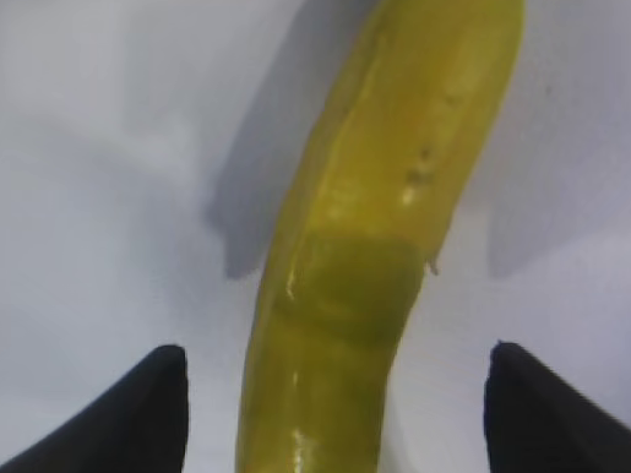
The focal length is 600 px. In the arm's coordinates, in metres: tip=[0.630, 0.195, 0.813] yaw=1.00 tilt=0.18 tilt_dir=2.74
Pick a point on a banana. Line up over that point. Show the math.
Banana: at (413, 102)
Going straight down, the gripper lands at: (336, 379)
Gap right in the image ~ 0.015 m
Gap up in the image ~ 0.057 m
Image right, in the arm's axes = (cos(yaw), sin(yaw)) = (cos(1.00), sin(1.00)) = (0.540, 0.841)
Image up, in the arm's axes = (-sin(yaw), cos(yaw)) = (-0.841, 0.540)
Move = gap right * image right + gap up * image up = 0.015 * (0.540, 0.841) + 0.057 * (-0.841, 0.540) = (-0.040, 0.043) m
New position = tip + move = (0.630, 0.195) + (-0.040, 0.043) = (0.590, 0.238) m
Length of the move = sqrt((-0.040)**2 + 0.043**2) = 0.059 m
Lined up already (within 0.02 m)? 0.059 >= 0.02, so no
